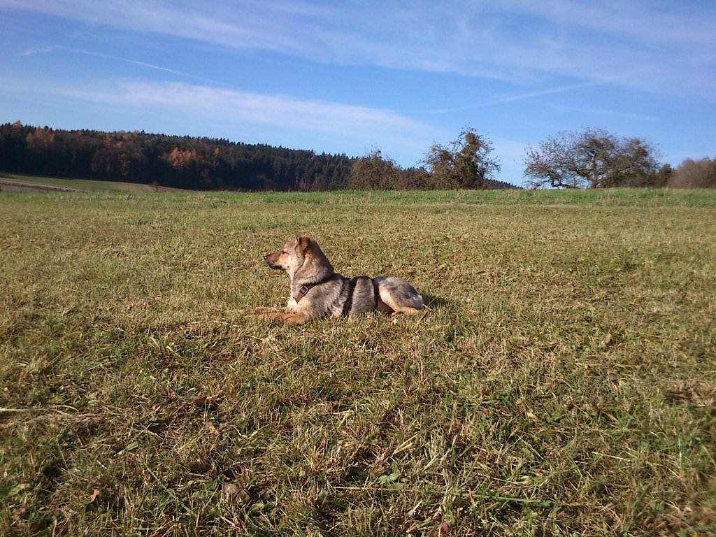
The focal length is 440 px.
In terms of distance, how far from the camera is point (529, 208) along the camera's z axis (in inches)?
976

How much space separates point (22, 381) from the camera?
412 centimetres

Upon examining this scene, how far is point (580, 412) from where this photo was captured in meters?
3.75

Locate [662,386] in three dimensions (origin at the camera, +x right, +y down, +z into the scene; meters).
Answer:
(2.89, 1.12, 4.19)

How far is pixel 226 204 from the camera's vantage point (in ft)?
82.6

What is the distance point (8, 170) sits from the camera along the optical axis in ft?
255

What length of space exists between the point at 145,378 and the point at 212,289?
3.31 metres

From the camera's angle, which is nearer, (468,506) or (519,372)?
(468,506)

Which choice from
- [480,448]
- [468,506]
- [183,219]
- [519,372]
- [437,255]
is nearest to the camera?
[468,506]

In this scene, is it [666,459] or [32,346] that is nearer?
[666,459]

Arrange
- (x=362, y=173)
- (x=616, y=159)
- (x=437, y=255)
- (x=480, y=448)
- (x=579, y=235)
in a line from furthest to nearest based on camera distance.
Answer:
(x=362, y=173) → (x=616, y=159) → (x=579, y=235) → (x=437, y=255) → (x=480, y=448)

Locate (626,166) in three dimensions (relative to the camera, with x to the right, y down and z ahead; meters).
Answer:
(34.44, -13.03, 56.56)

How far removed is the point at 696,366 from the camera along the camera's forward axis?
4.59 m

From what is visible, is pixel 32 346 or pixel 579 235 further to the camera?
pixel 579 235

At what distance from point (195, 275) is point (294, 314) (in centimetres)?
331

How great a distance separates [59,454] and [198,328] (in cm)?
236

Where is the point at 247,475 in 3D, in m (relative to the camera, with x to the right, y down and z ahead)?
(-0.74, 1.39, 2.96)

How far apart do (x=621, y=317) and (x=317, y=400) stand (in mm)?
4743

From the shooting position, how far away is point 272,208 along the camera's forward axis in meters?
22.8

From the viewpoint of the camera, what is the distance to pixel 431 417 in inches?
143

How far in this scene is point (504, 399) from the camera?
3932 mm

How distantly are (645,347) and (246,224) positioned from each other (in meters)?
12.9

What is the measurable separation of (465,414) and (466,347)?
4.58 ft
